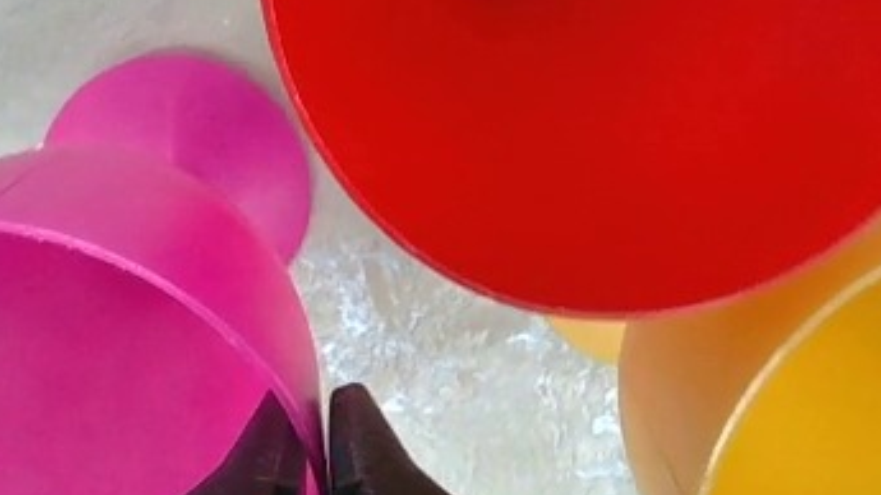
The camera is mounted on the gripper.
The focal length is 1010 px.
The pink bowl near x=16, y=363 is at a depth of 7.1 inches.
To be in line with the pink bowl near x=16, y=363, the fingertips should slide 2.2 inches left.
